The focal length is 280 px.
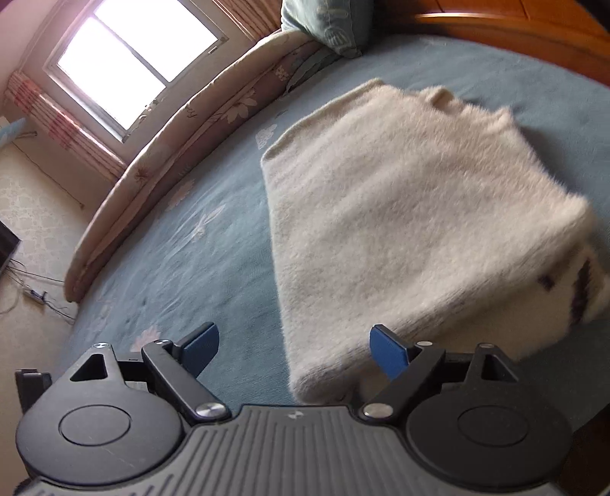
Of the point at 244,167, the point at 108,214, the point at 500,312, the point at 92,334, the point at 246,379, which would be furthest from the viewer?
the point at 108,214

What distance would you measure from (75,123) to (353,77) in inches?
107.84

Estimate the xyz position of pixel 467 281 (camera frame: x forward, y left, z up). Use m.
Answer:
(0.148, -0.103, -0.011)

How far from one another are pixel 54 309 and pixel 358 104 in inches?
92.18

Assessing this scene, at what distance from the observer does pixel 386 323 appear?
0.551 ft

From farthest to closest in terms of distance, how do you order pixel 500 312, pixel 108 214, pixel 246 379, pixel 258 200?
pixel 108 214
pixel 258 200
pixel 246 379
pixel 500 312

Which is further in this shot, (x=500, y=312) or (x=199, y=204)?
(x=199, y=204)

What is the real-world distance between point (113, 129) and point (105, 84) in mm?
498

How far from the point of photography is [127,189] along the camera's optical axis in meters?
1.034

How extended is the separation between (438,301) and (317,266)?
0.385 ft

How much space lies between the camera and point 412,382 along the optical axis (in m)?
0.067

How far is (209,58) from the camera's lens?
1907 millimetres

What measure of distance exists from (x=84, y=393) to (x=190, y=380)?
3.0 cm

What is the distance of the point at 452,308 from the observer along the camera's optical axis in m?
0.144

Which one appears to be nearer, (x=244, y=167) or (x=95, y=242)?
(x=244, y=167)

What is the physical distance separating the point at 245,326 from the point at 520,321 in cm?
28.2

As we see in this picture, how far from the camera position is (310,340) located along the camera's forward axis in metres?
0.211

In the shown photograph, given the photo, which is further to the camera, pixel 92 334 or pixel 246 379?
pixel 92 334

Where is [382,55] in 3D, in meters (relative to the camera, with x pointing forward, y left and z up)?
(0.574, -0.229, 0.543)

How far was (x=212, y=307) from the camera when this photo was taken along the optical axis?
0.392 meters

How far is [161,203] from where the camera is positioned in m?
1.026

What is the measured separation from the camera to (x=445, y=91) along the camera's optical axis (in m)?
0.302

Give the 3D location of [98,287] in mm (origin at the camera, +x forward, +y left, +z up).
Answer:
(1079, 902, -112)
